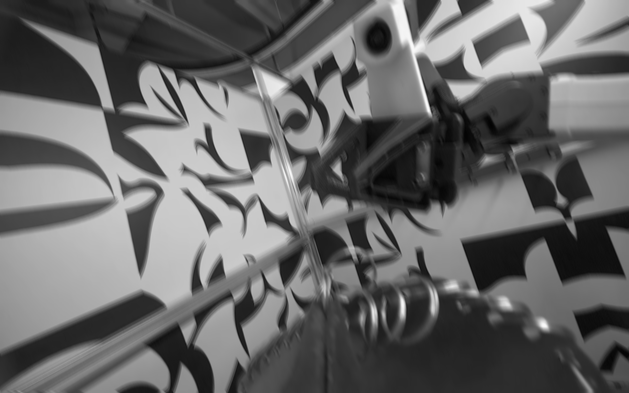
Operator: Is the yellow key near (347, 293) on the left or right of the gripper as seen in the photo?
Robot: right
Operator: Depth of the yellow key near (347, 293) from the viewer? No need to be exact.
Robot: 9 cm
